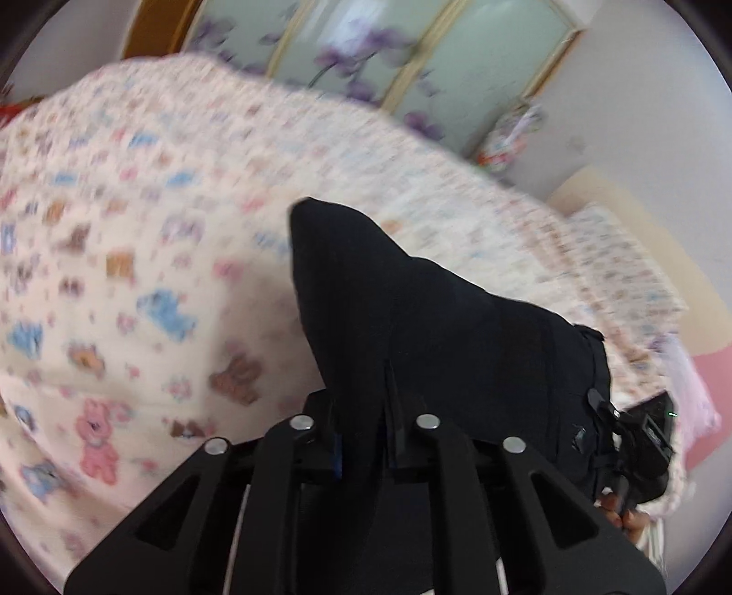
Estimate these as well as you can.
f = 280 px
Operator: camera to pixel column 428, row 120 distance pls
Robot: Approx. 1.667 m
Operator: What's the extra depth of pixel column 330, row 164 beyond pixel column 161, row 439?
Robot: Approx. 0.350 m
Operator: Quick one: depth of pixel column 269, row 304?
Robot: Approx. 0.219 m
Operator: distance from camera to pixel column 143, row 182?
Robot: Approx. 0.223 m
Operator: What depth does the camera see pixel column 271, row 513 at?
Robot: Approx. 0.043 m
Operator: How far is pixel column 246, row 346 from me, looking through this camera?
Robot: Approx. 0.187 m
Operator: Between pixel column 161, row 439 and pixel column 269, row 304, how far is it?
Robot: Approx. 0.135 m
